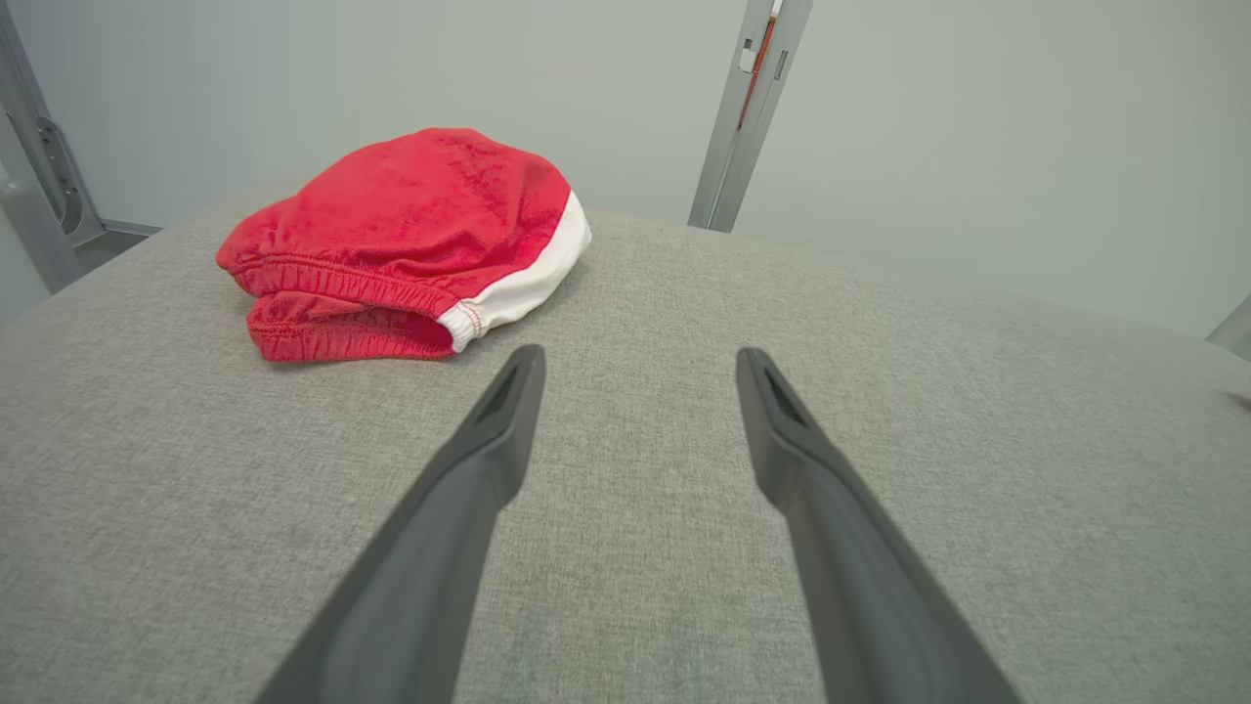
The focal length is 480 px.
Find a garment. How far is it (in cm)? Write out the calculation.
Location: (427, 241)
Endpoints: (251, 337), (555, 170)
Size in pixels = √((555 − 251)² + (337 − 170)²) = 347 px
Real size ≈ 18.2 cm
Distance from the camera = focal length × real size / size in pixels = 480 × 18.2 / 347 = 25.2 cm
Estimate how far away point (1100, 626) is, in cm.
18.4
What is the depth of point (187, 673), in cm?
12.7
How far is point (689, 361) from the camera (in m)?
0.26
